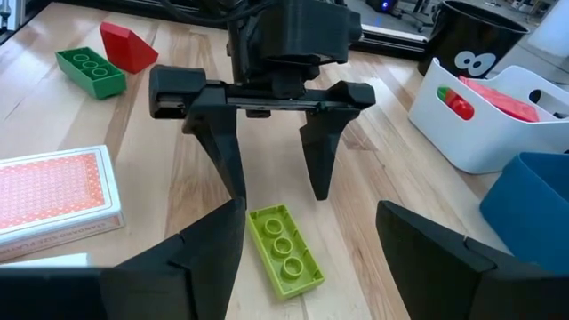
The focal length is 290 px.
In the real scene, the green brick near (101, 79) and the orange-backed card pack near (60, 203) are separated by 14.2 cm, point to point.
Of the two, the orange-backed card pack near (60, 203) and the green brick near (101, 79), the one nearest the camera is the orange-backed card pack.
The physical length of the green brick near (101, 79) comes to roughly 7.0 cm.
